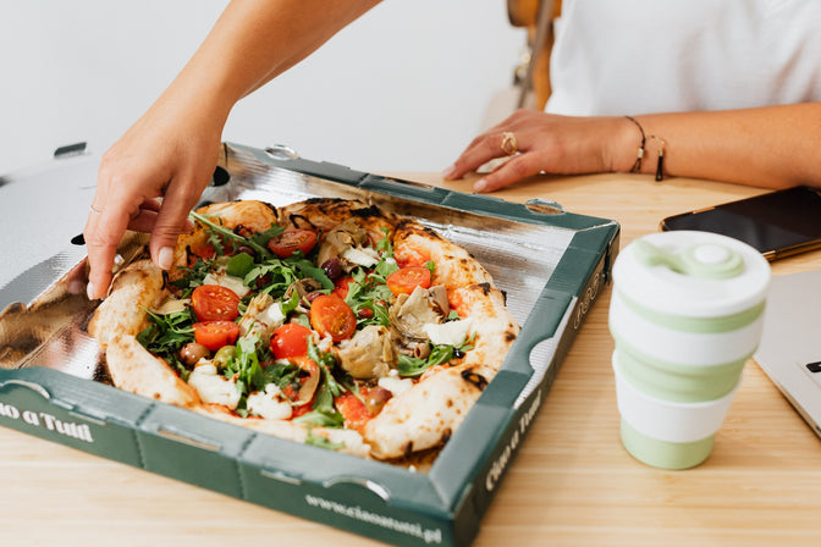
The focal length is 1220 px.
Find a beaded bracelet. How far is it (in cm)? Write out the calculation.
Location: (643, 148)
Edge pixels: (632, 116), (659, 180)
Size in the image = √((659 − 632)² + (180 − 116)²) = 69 px
Physical size ≈ 6.4 cm
Distance from the camera = focal length × physical size ÷ size in the image = 1220 × 6.4 ÷ 69 = 113.2 cm
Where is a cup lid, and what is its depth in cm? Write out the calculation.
Location: (692, 274)
Edge pixels: (613, 269), (769, 278)
Size in the image = √((769 − 613)² + (278 − 269)²) = 156 px
Physical size ≈ 8.7 cm
Distance from the camera = focal length × physical size ÷ size in the image = 1220 × 8.7 ÷ 156 = 68.0 cm
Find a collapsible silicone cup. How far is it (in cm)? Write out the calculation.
Location: (683, 338)
Edge pixels: (659, 465), (703, 233)
Size in the image = √((703 − 659)² + (465 − 233)²) = 236 px
Physical size ≈ 13.4 cm
Distance from the camera = focal length × physical size ÷ size in the image = 1220 × 13.4 ÷ 236 = 69.3 cm
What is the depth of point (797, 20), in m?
1.15
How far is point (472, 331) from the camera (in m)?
0.88
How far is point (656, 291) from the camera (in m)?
0.68
